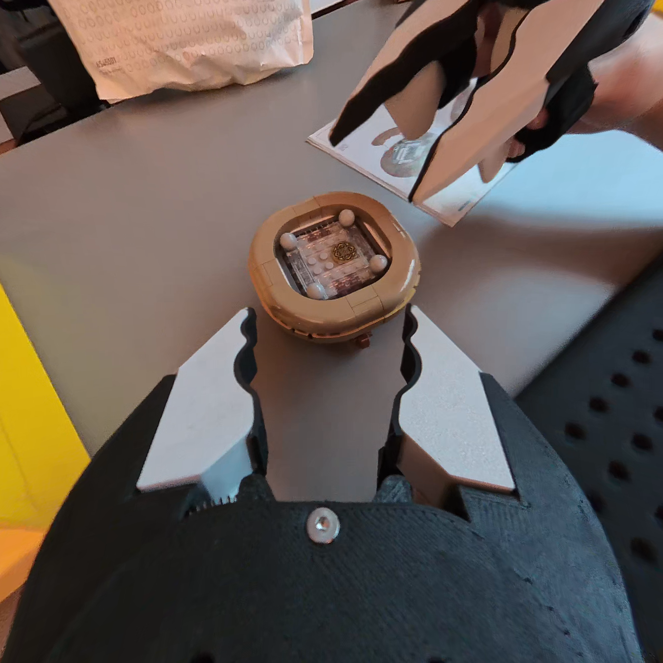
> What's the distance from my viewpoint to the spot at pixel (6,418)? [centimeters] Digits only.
13.6
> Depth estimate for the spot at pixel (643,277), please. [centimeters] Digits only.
19.2
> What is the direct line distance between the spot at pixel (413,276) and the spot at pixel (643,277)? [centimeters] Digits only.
17.5
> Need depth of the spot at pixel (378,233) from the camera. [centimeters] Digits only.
17.0
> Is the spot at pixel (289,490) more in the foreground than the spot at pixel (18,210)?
yes
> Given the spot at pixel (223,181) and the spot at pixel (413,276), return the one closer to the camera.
spot at pixel (413,276)
